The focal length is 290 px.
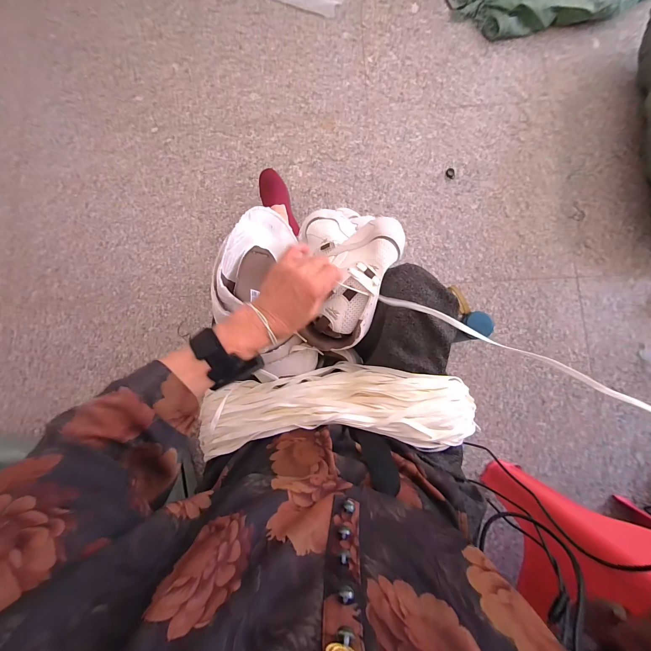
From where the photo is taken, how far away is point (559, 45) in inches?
38.57

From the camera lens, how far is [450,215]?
920mm

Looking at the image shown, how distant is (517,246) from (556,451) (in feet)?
2.00

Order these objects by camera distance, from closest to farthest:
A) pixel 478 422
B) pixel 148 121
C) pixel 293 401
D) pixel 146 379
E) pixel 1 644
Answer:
1. pixel 1 644
2. pixel 146 379
3. pixel 293 401
4. pixel 478 422
5. pixel 148 121

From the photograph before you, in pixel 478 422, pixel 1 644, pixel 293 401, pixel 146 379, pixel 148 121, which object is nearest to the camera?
pixel 1 644

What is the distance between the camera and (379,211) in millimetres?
925

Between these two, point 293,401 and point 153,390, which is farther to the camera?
point 293,401

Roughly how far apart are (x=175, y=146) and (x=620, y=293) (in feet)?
4.77

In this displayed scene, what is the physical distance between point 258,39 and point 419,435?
131.1 centimetres

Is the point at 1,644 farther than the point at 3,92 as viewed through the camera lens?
No

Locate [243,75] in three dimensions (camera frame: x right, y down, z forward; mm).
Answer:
(-271, -830, 972)

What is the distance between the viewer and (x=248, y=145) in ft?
3.11

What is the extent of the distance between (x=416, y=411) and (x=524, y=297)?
0.71 meters

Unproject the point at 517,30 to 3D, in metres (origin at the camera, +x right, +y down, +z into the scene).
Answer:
(0.629, -0.965, 0.959)

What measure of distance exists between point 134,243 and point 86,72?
1.920 ft

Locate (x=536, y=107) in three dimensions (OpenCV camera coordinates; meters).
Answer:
(0.680, -0.701, 0.945)

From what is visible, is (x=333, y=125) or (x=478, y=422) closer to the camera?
(x=478, y=422)

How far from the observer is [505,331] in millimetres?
875

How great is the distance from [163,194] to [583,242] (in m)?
1.32

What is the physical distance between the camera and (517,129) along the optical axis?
0.94m

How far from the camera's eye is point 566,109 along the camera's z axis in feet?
3.10

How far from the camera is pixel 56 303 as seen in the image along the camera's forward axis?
88.1cm

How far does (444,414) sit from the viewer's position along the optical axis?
15.77 inches
